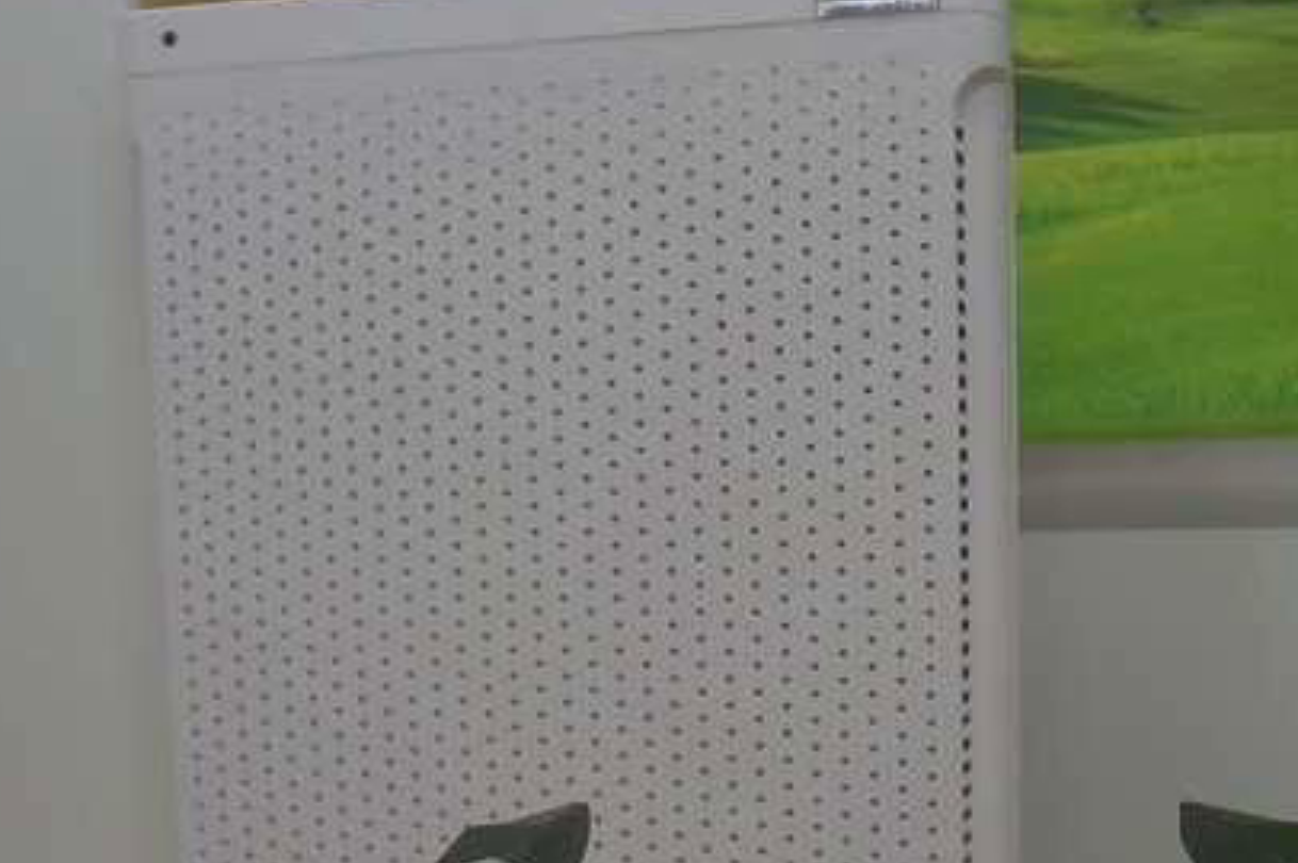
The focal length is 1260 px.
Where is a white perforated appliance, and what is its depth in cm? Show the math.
Pixel: (586, 426)
Endpoints: (173, 645), (1012, 591)
Apparent size = √((1012 - 173)² + (645 - 591)²) = 841 px
Real size ≈ 53.5 cm
Depth = focal length · real size / apparent size = 1260 · 53.5 / 841 = 80.2 cm
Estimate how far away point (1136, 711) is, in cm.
123.7
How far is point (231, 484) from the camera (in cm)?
79.1
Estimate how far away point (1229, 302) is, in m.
1.186
